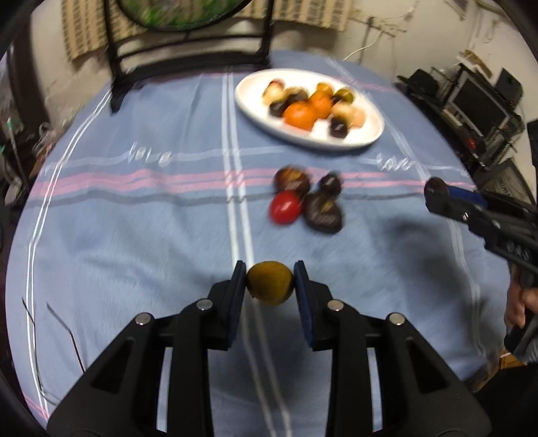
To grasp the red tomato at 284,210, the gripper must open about three centimetres.
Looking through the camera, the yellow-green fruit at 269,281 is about eleven centimetres away.
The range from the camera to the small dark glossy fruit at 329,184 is twenty-two centimetres.
